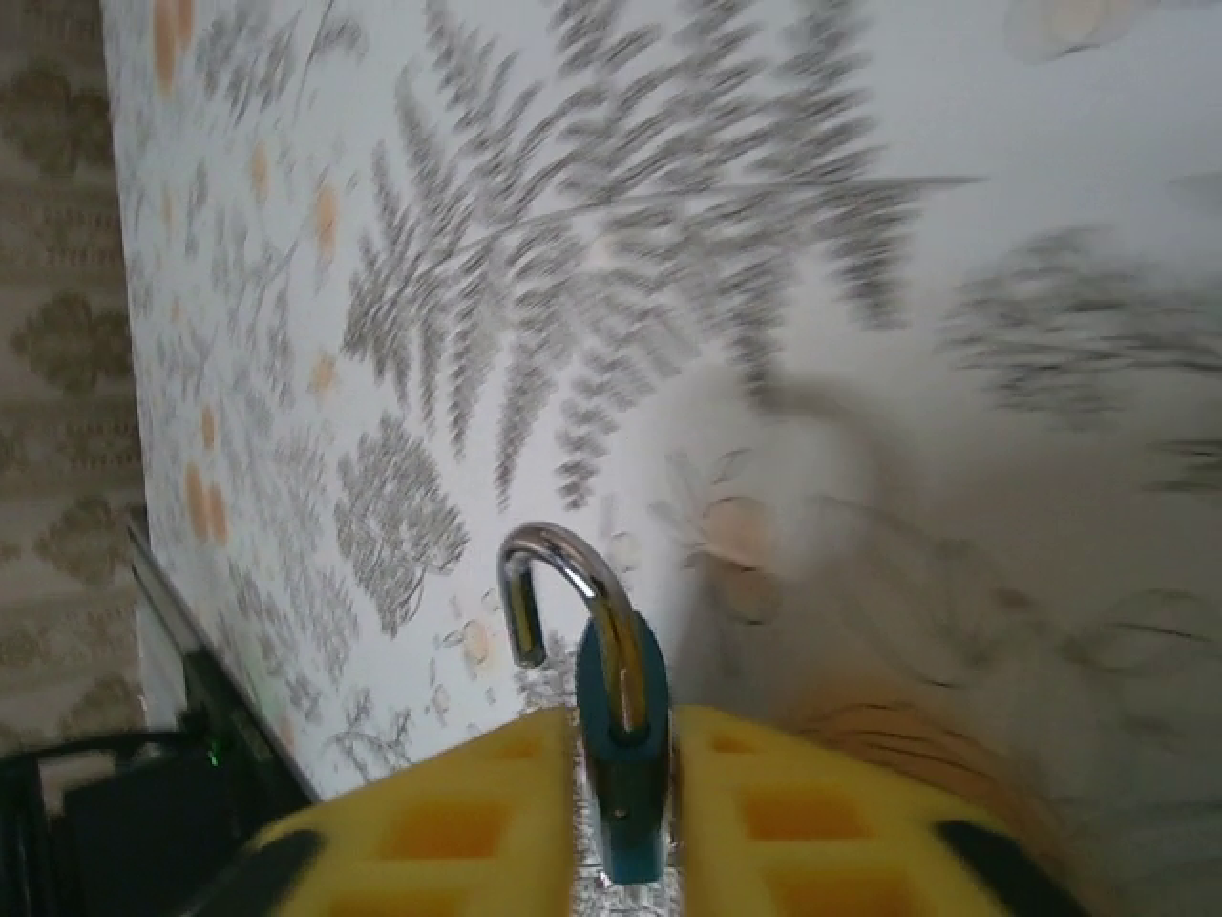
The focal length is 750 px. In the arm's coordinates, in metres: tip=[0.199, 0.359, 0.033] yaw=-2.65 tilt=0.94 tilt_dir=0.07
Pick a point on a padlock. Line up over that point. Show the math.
Padlock: at (625, 736)
Going straight down, the gripper lands at: (626, 742)
Gap right in the picture: about 0.003 m
Gap up in the picture: about 0.004 m
Picture right, in the arm's axes = (cos(yaw), sin(yaw)) = (cos(-2.65), sin(-2.65)) = (-0.882, -0.472)
Picture up, in the arm's axes = (-sin(yaw), cos(yaw)) = (0.472, -0.882)
Move = gap right * picture right + gap up * picture up = 0.003 * (-0.882, -0.472) + 0.004 * (0.472, -0.882) = (-0.001, -0.005) m
Goal = tip + move = (0.199, 0.359) + (-0.001, -0.005) = (0.198, 0.354) m
Distance to move = sqrt((-0.001)^2 + (-0.005)^2) = 0.005 m
Already lined up (within 0.02 m)? 0.005 < 0.02, so yes
